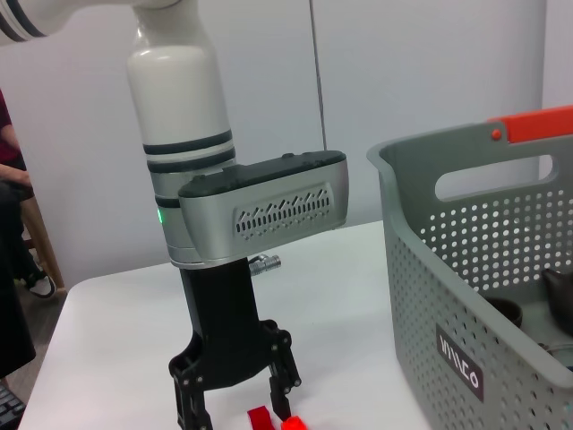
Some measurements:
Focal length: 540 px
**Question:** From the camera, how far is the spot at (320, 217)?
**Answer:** About 36.2cm from the camera.

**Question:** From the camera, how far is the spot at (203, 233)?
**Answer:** About 32.9cm from the camera.

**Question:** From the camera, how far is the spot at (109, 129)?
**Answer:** About 71.0cm from the camera.

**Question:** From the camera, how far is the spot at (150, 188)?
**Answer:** About 74.7cm from the camera.

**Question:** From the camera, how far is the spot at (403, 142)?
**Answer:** About 43.3cm from the camera.

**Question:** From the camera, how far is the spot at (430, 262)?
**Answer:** About 31.6cm from the camera.

